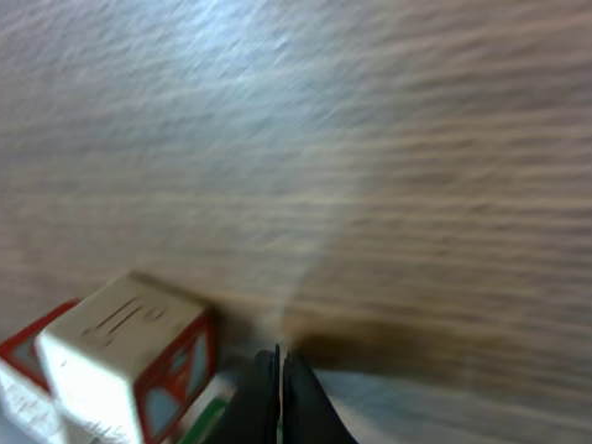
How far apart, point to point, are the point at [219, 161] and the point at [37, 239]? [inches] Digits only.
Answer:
3.4
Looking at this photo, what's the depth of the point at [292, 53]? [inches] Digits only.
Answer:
2.7
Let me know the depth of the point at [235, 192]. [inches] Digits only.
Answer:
3.4
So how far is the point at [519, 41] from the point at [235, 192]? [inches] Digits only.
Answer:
2.2
